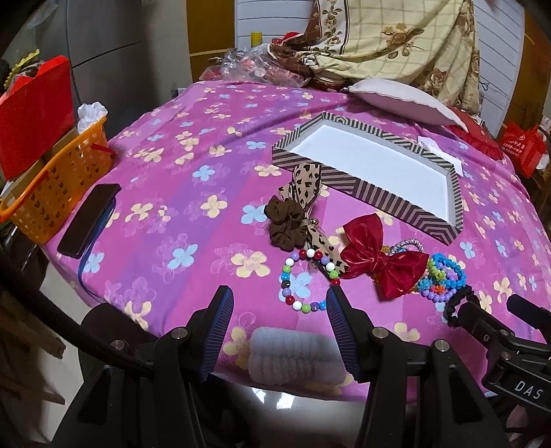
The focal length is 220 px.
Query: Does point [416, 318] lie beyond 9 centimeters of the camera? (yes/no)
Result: yes
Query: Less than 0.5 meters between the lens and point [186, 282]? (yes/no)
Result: yes
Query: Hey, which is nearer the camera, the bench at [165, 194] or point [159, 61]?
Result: bench at [165, 194]
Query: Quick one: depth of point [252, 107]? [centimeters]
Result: 57.4
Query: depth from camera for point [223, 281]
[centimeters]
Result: 23.2
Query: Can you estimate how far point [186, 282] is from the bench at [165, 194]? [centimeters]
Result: 16.9
